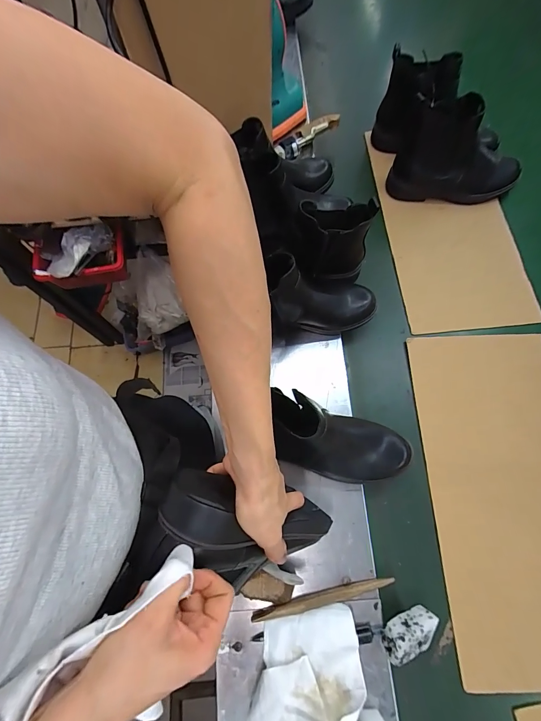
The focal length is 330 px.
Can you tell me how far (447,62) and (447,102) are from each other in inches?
4.24

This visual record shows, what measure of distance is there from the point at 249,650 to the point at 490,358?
59.0cm

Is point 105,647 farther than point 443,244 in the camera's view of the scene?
No

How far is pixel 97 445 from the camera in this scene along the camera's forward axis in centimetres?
24.8

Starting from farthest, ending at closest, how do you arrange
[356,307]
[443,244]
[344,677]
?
[443,244] → [356,307] → [344,677]

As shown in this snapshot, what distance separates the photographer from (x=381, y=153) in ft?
2.54

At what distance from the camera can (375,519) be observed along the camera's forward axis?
1.632 feet

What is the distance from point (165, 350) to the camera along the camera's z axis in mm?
1415

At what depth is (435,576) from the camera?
463 mm

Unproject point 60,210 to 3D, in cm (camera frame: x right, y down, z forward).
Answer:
(-10.0, -7.1, 16.4)

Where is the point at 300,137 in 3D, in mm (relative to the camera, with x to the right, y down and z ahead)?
(68, -481, 732)

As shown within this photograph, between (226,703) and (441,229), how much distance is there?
89.0 centimetres

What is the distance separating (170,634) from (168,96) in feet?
1.10

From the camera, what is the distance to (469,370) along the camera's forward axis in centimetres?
56.6

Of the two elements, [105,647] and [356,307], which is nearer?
[105,647]

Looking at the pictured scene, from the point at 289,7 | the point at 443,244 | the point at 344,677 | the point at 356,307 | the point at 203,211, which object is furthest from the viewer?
the point at 289,7

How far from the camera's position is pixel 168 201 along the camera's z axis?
19.1 centimetres

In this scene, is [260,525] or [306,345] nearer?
[260,525]

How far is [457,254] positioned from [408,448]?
1.501 feet

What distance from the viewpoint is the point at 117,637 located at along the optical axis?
8.08 inches

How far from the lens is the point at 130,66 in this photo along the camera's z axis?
175 mm

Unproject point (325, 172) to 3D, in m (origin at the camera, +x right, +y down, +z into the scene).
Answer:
(0.112, -0.368, 0.660)

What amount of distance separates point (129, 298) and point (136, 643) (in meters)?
1.15
